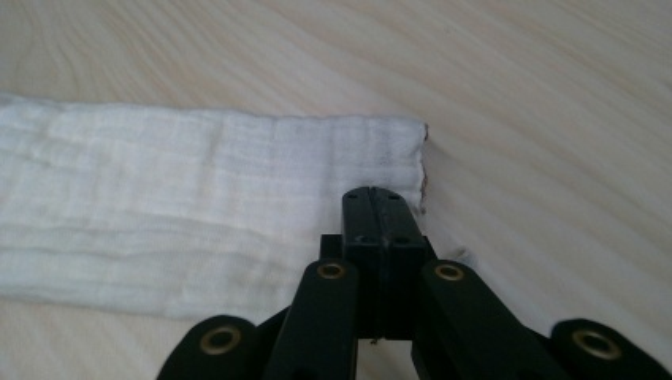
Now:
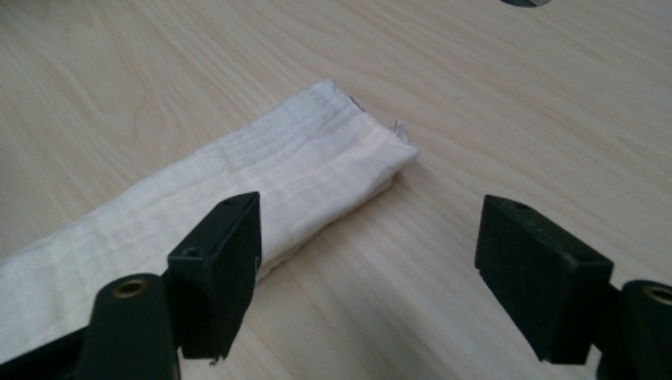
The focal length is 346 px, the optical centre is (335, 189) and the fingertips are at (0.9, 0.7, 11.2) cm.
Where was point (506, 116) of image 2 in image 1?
[509, 54]
